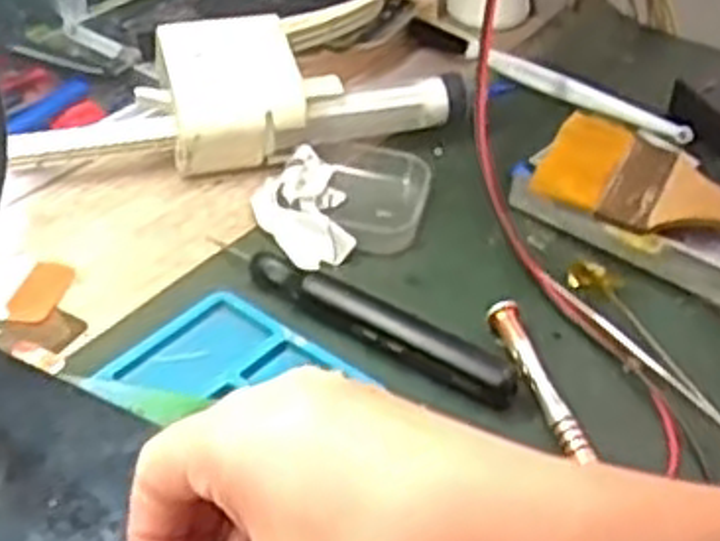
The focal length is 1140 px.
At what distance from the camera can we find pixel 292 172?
52.2 centimetres

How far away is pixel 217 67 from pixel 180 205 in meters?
0.066

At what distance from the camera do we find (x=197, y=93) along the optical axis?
51.6cm

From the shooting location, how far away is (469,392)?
43.5 centimetres

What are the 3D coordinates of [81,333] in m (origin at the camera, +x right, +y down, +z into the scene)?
(-0.112, 0.025, 0.458)

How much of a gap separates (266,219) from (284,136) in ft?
0.141

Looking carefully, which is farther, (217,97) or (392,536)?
(217,97)

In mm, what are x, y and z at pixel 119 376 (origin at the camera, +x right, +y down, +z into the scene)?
(-92, 40, 435)

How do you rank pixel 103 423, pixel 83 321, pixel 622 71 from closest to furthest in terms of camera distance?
pixel 103 423, pixel 83 321, pixel 622 71

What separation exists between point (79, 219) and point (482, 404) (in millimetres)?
209

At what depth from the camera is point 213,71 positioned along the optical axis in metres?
0.523

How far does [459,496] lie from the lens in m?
0.277

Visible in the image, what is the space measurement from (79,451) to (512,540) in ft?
0.600

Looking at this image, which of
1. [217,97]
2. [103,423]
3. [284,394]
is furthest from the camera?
[217,97]

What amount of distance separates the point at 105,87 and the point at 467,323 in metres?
0.234

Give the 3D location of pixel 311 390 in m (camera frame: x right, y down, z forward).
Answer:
(-0.013, 0.033, 0.314)

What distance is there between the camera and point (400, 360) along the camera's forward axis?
1.461ft

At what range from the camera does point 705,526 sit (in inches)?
10.96

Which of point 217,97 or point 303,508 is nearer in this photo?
point 303,508

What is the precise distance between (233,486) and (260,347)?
15.1cm

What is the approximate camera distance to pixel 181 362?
443 millimetres

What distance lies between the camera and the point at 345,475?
0.933 feet

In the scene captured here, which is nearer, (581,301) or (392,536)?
(392,536)
